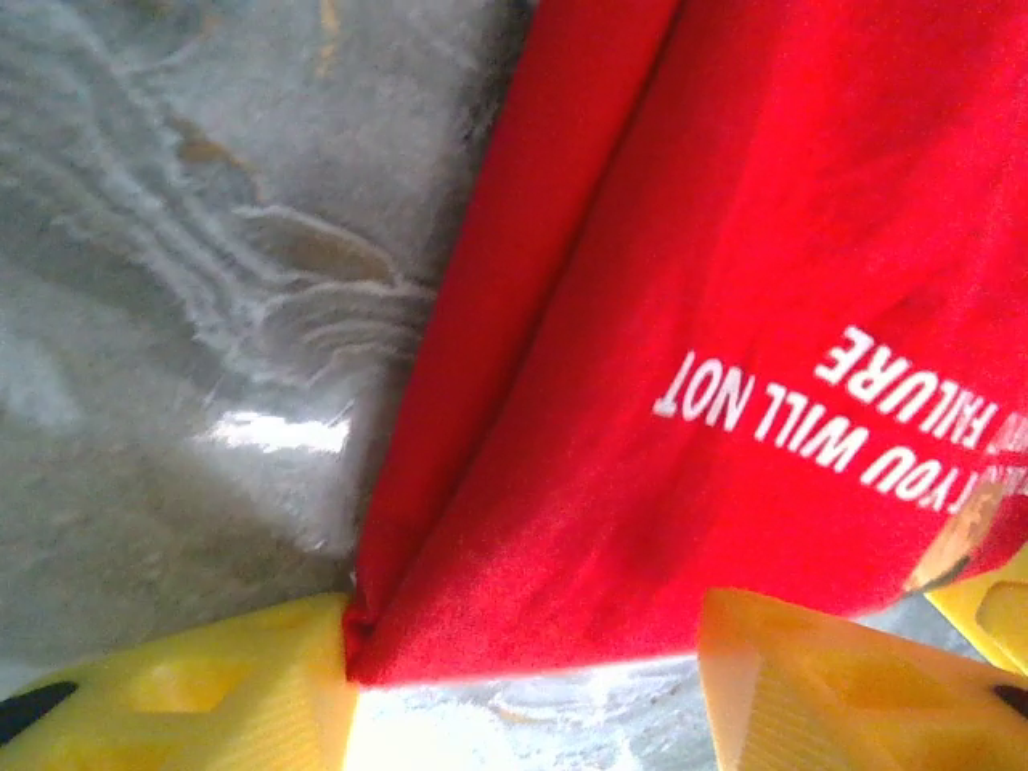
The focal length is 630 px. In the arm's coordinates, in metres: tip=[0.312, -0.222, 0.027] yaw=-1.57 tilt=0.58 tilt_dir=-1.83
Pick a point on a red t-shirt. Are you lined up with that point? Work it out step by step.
Red t-shirt: pixel (730, 370)
Spot straight below the gripper: (530, 623)
Error right in the image ≈ 0.030 m
Error up in the image ≈ 0.036 m
Image right, in the arm's axes = (cos(yaw), sin(yaw)) = (cos(-1.57), sin(-1.57)) = (0.001, -1.000)
Image up, in the arm's axes = (-sin(yaw), cos(yaw)) = (1.000, 0.001)
Move = error right * image right + error up * image up = 0.030 * (0.001, -1.000) + 0.036 * (1.000, 0.001) = (0.036, -0.030) m
Goal = tip + move = (0.312, -0.222) + (0.036, -0.030) = (0.348, -0.252) m
Distance to move = sqrt(0.036^2 + (-0.030)^2) = 0.047 m
Lined up (within 0.02 m)? 0.047 >= 0.02, so no
